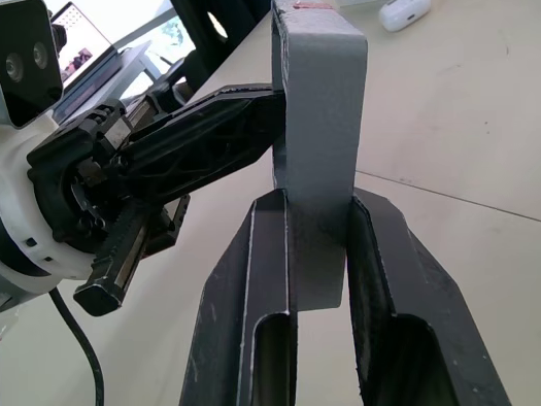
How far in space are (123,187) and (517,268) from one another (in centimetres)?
22.0

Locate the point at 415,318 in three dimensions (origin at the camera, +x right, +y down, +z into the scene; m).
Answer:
(0.022, 0.017, 0.061)

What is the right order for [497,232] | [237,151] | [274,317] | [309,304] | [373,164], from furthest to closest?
[373,164], [497,232], [237,151], [309,304], [274,317]

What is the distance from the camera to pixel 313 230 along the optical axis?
9.4cm

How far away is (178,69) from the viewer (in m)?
0.831

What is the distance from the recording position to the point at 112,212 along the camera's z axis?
6.47 inches

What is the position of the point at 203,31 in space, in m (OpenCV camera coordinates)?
(-0.133, -0.341, 0.795)

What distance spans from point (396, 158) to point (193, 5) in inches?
23.85

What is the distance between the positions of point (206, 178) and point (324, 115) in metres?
0.081

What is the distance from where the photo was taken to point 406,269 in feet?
0.221

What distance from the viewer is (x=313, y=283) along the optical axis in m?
0.102

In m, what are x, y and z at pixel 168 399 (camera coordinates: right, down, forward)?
(-0.080, 0.154, 0.323)

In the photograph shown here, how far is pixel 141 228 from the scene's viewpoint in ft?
0.505

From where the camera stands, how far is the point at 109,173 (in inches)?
6.09

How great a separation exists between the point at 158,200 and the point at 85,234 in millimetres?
30

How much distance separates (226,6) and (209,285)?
2.728 ft

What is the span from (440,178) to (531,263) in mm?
95

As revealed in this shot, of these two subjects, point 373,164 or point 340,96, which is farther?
point 373,164

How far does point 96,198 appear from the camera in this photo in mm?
161

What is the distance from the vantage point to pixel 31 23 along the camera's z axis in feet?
0.472

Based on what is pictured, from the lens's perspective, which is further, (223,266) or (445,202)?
(445,202)

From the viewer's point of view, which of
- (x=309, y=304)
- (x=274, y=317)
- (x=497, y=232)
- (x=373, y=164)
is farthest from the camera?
(x=373, y=164)

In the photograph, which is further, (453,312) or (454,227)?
(454,227)
